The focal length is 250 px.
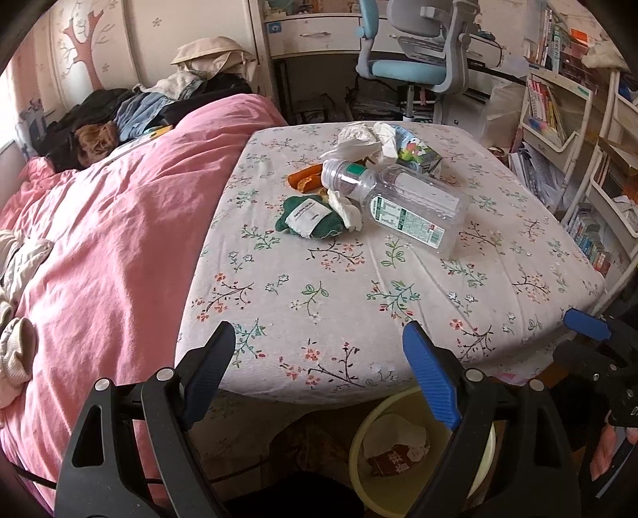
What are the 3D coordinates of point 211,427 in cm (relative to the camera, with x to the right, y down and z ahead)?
(-10.5, 16.7, 18.6)

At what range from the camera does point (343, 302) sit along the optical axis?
198 millimetres

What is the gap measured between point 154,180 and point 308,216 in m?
0.261

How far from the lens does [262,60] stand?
0.765m

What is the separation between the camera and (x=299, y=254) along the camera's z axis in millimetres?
237

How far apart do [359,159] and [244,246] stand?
0.167 meters

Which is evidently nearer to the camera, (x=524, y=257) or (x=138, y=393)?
(x=138, y=393)

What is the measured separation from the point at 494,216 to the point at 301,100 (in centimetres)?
155.3

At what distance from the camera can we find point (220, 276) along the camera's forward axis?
22.4 centimetres

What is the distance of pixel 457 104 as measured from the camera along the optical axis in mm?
859

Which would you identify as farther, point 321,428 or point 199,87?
point 199,87

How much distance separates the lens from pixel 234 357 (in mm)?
169

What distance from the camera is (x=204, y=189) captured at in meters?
0.315

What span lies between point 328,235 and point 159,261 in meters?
0.183

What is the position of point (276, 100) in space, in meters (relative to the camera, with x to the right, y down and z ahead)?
(-0.197, -0.770, 1.002)

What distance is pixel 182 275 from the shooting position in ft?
0.756

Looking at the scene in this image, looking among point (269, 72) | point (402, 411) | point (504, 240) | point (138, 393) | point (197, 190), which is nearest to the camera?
point (138, 393)
